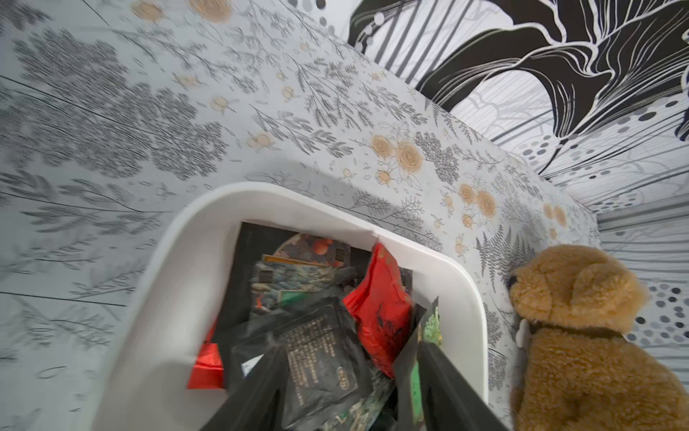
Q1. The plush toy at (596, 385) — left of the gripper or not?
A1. No

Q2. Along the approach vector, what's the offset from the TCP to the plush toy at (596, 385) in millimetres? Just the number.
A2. 85

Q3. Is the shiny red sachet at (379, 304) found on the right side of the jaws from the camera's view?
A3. Yes

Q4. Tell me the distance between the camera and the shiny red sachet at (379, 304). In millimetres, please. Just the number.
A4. 162

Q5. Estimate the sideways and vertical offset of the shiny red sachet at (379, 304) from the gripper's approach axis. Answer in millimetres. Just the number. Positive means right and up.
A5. [21, -34]

